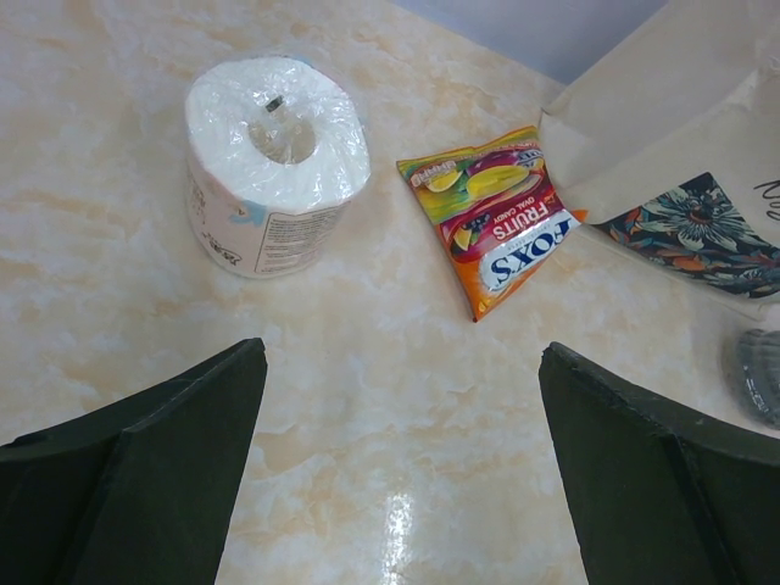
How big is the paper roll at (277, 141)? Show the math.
Real size ≈ 13.9 cm
Opposite edges: (275, 56), (281, 273)
Size in pixels = sqrt((281 - 275)^2 + (273 - 56)^2) = 217 px
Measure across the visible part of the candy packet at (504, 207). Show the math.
Real size ≈ 10.0 cm
Opposite edges: (440, 240), (551, 184)
Size in pixels = sqrt((551 - 440)^2 + (240 - 184)^2) = 124 px
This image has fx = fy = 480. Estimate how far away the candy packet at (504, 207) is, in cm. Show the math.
Depth = focal length * real size / size in pixels = 480 * 10.0 / 124 = 38.7 cm
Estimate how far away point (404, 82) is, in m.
0.47
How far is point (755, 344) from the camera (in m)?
0.50
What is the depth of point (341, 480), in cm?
32.9
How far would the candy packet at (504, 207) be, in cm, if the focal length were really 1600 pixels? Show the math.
Depth = focal length * real size / size in pixels = 1600 * 10.0 / 124 = 129.0 cm
